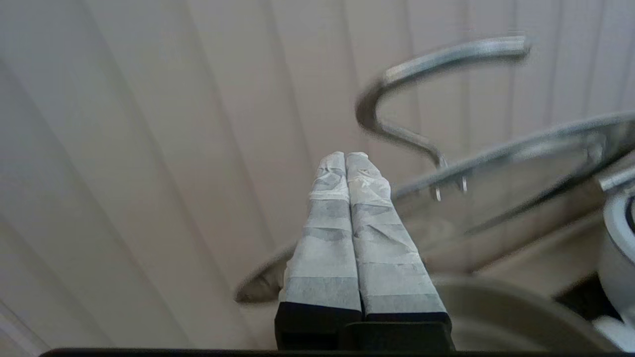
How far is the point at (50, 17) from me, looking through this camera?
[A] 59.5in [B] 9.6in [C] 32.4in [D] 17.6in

B

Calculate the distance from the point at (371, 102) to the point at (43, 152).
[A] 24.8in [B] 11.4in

B

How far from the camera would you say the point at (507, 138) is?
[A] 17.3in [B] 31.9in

A

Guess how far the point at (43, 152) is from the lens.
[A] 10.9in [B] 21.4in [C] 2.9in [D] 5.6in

A

